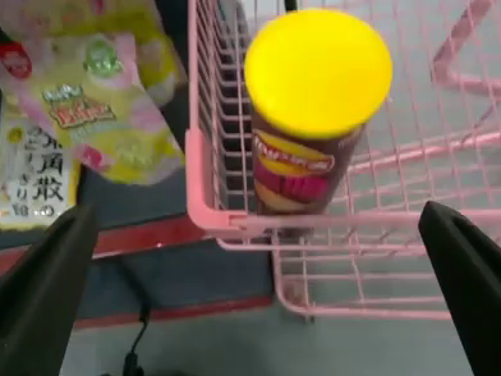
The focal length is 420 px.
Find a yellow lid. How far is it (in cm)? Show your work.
Pixel: (318, 56)
Opposite edges: (246, 73), (391, 73)
Span in the image = 391 - 246 = 145 px
True span ≈ 6.5 cm
Distance = focal length × true span / span in the image = 420 × 6.5 / 145 = 18.8 cm
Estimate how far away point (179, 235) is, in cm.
55.7
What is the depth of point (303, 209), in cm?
28.7
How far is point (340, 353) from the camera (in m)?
0.924
